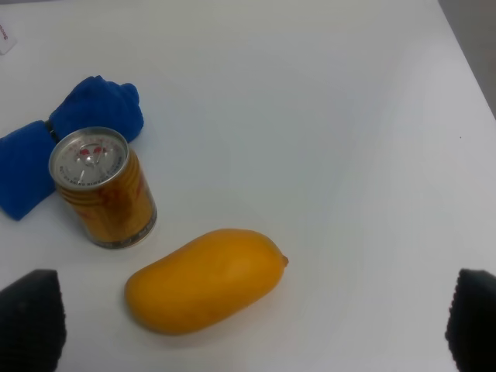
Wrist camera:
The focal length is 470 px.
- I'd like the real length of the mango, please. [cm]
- About 12.0 cm
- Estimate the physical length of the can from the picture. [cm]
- About 10.8 cm
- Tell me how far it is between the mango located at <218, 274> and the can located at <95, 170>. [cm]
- About 12.0 cm
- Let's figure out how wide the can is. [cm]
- About 5.9 cm
